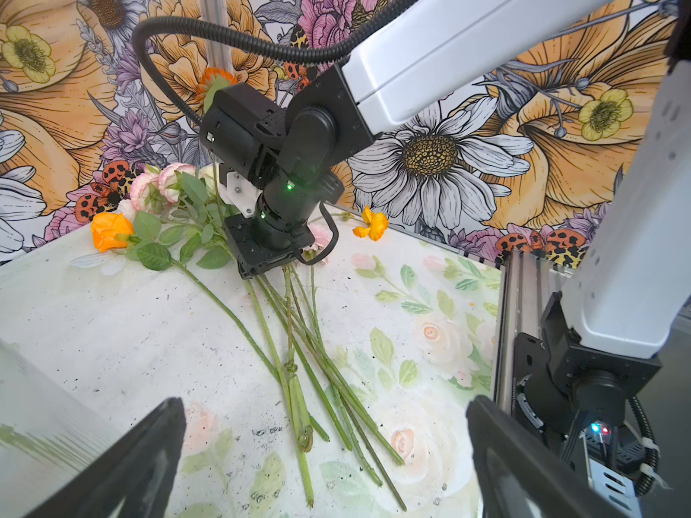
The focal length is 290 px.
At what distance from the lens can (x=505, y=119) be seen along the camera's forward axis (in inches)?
19.48

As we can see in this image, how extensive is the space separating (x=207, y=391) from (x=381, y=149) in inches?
20.23

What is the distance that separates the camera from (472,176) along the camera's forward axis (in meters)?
0.564

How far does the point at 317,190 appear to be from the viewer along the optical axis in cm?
27.5

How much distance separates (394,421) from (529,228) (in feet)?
1.432

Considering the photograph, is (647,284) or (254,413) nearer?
(647,284)

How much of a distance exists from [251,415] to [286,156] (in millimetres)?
262

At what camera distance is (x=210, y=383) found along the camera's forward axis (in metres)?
0.339

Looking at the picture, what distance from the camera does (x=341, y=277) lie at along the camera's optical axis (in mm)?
491

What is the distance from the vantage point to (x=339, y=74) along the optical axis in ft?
0.660

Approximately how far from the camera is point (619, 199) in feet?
0.723

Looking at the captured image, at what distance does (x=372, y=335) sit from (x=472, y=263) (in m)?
0.258

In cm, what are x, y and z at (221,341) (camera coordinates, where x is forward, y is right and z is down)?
(38.0, -16.5, 10.2)

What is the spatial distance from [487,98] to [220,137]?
441 mm

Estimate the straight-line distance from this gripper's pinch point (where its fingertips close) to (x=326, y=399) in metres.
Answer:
0.265

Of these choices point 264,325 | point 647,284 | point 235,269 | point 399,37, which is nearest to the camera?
point 399,37

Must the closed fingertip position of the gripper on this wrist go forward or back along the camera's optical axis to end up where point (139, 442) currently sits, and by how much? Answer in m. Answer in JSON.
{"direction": "back", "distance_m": 0.024}

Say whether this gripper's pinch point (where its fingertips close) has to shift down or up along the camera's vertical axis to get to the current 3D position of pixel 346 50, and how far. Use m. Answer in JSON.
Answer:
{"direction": "up", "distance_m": 0.189}

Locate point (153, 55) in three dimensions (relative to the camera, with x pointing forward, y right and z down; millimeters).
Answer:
(539, -377, -374)

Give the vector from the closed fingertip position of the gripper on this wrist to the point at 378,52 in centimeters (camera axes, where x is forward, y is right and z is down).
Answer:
(9.3, 2.6, -17.5)

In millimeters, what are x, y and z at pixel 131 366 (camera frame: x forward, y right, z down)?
(341, -260, 122)

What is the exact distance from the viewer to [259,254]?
32.9 cm

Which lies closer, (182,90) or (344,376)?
(344,376)

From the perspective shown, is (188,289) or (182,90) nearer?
(188,289)

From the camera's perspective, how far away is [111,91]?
1.634ft

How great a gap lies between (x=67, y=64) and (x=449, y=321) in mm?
710

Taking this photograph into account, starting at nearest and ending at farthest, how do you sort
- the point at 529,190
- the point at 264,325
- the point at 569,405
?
the point at 569,405 < the point at 264,325 < the point at 529,190
